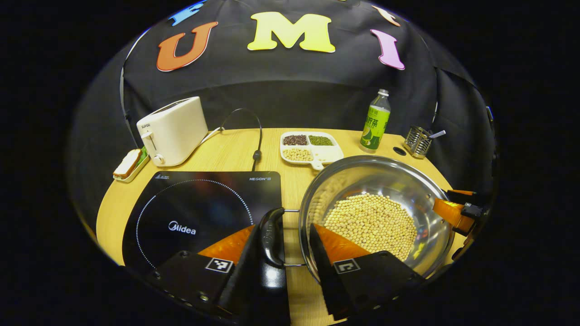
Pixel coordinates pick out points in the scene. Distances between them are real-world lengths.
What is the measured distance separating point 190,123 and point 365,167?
1.479ft

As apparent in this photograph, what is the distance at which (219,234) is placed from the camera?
0.140 metres

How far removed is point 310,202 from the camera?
0.500 feet

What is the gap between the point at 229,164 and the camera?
31.9cm

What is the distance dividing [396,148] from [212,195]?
1.828 feet

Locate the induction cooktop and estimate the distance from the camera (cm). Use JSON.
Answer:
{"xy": [199, 213], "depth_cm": 16.1}

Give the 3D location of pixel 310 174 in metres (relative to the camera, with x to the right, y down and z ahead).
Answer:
(0.045, 0.022, 0.294)

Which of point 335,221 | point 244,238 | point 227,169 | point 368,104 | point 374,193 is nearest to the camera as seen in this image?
point 244,238

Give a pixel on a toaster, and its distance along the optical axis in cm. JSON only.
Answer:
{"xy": [172, 131], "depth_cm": 25.5}

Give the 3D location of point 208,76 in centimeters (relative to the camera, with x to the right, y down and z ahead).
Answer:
(-31.6, -39.8, 40.1)

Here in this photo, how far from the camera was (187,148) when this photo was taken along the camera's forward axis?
0.323 metres

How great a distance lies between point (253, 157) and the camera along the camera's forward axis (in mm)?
320

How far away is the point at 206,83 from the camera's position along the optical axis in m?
0.420

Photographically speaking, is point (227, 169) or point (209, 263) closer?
point (209, 263)

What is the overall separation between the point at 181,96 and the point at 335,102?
0.659 m

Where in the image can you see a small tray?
[129, 165]

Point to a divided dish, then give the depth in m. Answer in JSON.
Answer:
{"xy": [310, 147], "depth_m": 0.352}

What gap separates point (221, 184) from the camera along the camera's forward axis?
8.44 inches

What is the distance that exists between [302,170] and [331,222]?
14.8cm

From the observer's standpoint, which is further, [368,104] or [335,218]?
[368,104]

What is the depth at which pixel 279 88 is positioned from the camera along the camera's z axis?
48.4 cm
